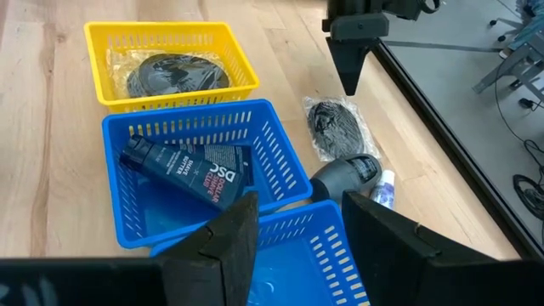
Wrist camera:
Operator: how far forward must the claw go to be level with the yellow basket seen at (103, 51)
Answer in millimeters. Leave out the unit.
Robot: 211
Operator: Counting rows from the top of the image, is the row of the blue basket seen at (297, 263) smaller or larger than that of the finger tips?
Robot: larger
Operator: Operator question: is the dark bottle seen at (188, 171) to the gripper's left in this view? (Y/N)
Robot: Y
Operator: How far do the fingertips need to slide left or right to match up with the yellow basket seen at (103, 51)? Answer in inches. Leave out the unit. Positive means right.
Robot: -7.5
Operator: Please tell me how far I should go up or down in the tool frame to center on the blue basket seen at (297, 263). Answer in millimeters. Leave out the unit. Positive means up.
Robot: -130
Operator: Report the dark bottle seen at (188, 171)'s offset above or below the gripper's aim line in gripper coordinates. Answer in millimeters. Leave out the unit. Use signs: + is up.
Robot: -36
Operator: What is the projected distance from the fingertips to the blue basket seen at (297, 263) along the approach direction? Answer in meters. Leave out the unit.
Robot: 0.110
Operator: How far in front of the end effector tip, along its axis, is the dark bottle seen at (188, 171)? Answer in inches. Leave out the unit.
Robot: 4.4
